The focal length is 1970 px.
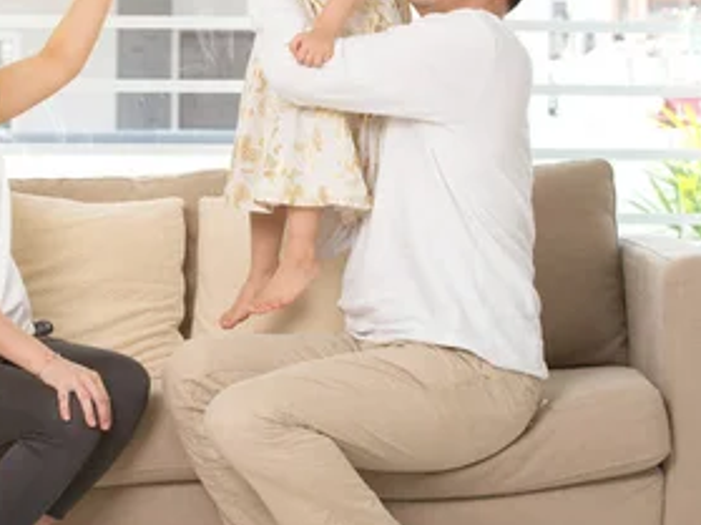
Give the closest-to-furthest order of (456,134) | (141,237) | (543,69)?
1. (456,134)
2. (141,237)
3. (543,69)

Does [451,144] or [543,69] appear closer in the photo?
[451,144]

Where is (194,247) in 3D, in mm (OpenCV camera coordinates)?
(-307, -29, 3874)

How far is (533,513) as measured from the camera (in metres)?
3.35

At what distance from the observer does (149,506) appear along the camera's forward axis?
131 inches

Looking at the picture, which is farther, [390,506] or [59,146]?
[59,146]

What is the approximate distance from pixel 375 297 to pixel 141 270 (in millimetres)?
664

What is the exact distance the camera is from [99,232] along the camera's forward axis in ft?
12.3

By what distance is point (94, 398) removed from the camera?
3132 millimetres

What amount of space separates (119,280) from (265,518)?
699 mm

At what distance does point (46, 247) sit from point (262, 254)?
0.48m

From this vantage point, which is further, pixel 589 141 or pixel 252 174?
pixel 589 141

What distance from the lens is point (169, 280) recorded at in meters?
3.76

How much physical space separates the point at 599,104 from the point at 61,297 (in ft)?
4.71

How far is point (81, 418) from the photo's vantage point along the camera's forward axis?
10.3 ft

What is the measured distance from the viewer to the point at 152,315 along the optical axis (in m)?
3.73

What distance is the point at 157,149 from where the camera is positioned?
4.37 metres

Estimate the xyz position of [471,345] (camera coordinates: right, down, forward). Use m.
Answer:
(0.19, 0.13, 3.19)

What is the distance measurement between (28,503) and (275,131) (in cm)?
74

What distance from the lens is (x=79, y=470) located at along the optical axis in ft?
10.5

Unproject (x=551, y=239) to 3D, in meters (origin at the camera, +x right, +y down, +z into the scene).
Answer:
(0.39, -0.04, 3.85)

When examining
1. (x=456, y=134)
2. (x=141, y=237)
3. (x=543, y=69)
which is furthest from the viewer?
(x=543, y=69)

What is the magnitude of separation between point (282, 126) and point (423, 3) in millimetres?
334
